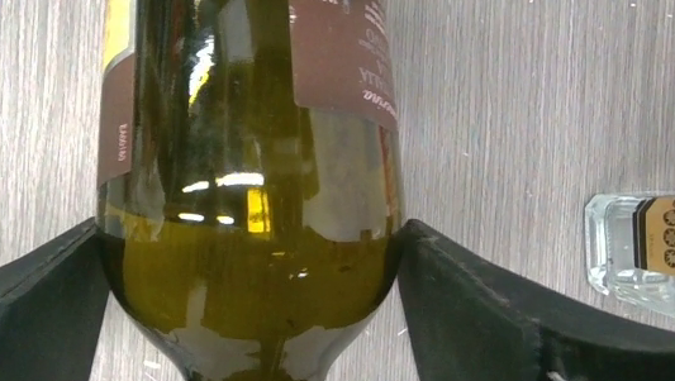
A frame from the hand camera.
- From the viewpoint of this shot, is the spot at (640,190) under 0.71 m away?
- Yes.
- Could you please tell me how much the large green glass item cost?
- Sorry, the photo can't tell that.
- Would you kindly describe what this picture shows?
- A green glass bottle with brown labels is held between dark gripper fingers above a grey, wood-grained surface, with part of a clear glass container with a brown and black label at the right edge.
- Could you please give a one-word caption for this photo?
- Bottle
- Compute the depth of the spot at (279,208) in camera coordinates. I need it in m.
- 0.104 m.
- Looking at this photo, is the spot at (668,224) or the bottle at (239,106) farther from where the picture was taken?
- The spot at (668,224).
